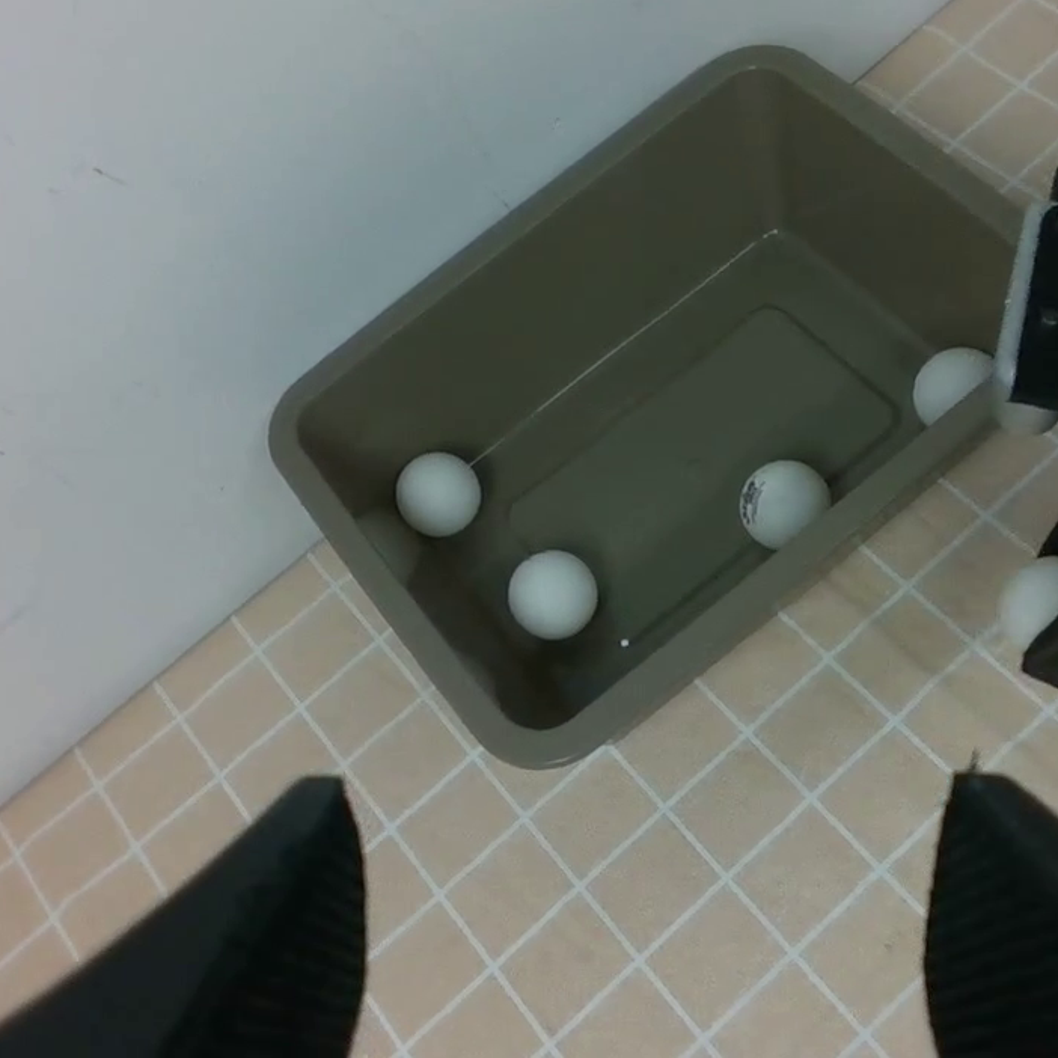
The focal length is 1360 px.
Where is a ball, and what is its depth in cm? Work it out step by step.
Pixel: (552, 585)
Endpoints: (521, 563), (584, 626)
Size in the image = sqrt((584 - 521)**2 + (626 - 563)**2) = 89 px
True size ~ 3.9 cm
Distance from the camera = focal length * true size / size in the image = 1360 * 3.9 / 89 = 59.6 cm
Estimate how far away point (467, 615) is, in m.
0.613
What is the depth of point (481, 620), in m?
0.622
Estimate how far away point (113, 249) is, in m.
0.510
